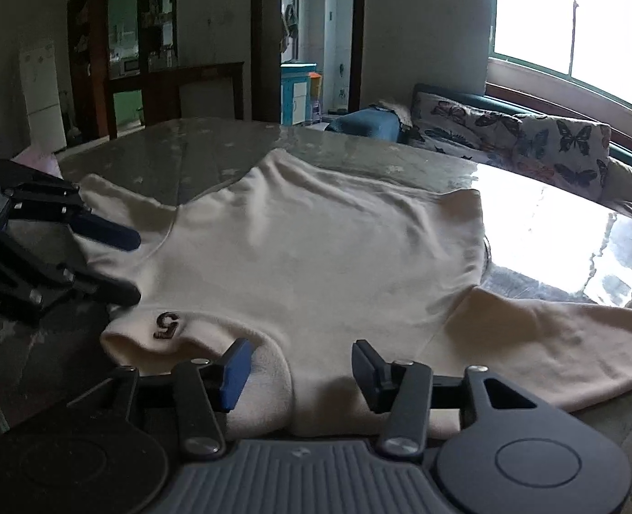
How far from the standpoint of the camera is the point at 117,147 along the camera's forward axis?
56.9 centimetres

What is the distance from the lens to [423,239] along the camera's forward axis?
0.313 m

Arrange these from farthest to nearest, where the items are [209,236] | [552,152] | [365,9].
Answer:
[365,9], [552,152], [209,236]

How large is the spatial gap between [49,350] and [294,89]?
3274 millimetres

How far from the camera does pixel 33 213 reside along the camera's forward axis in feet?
0.575

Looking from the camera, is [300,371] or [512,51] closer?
[300,371]

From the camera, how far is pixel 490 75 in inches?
77.25

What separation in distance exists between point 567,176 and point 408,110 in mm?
932

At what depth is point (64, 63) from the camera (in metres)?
2.707

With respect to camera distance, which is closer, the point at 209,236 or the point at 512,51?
the point at 209,236

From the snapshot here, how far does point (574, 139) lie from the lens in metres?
1.288

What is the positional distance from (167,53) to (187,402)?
8.926ft

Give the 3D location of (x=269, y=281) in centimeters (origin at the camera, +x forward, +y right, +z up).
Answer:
(24.9, -3.4, -1.8)

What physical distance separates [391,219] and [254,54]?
2.321 m

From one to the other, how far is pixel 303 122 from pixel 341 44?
4.458ft

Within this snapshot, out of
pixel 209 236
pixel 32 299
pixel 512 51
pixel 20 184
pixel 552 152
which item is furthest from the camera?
pixel 512 51

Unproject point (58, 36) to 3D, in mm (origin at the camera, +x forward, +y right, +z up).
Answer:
(2459, -2991, 2666)

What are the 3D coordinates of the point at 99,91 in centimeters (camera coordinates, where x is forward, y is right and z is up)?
(296.2, -245.2, 192.7)

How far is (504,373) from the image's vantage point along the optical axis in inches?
7.08

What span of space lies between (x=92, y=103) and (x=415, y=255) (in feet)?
13.814

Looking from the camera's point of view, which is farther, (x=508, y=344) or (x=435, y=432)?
(x=508, y=344)

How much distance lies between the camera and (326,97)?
403.1cm

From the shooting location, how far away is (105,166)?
1.553ft
